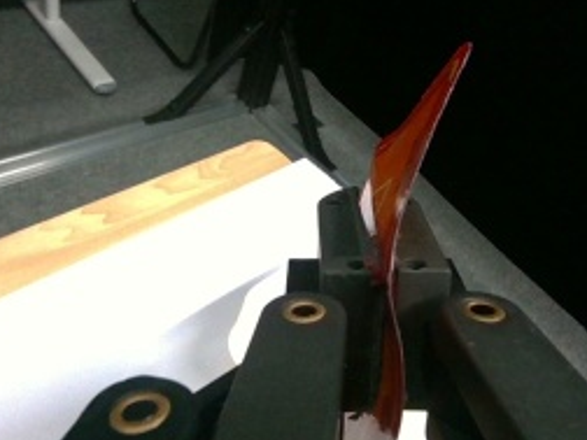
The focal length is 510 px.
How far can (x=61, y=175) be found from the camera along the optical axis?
1282 mm

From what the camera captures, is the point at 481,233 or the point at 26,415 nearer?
the point at 26,415

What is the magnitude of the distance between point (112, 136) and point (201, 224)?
1.017 metres

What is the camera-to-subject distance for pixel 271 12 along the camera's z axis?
143.4 centimetres

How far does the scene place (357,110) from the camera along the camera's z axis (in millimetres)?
1629

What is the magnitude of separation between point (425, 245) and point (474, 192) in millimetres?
1408

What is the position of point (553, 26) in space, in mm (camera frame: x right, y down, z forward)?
(568, -422, 1069)

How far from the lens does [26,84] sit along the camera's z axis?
4.771 ft

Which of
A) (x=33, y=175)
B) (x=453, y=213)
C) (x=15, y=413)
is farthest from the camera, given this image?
(x=453, y=213)

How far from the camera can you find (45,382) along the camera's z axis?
36.8cm

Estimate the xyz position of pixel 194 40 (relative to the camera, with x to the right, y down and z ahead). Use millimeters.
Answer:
(-357, -651, 1842)

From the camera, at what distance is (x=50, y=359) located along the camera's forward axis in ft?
1.243

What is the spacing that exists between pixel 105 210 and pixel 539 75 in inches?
40.82

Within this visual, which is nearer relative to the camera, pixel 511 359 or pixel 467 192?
pixel 511 359

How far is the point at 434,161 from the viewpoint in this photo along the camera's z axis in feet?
4.823

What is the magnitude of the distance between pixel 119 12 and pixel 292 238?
163.7cm

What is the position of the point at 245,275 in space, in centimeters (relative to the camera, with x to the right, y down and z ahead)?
(-4.4, 5.2, 47.6)

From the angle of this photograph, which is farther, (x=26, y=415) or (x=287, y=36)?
(x=287, y=36)

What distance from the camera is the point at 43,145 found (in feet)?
4.362

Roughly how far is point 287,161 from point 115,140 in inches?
35.96

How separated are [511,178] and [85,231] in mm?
1128

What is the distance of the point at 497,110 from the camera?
1.255 m

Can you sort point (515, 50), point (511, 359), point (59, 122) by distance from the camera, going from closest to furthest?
point (511, 359)
point (515, 50)
point (59, 122)
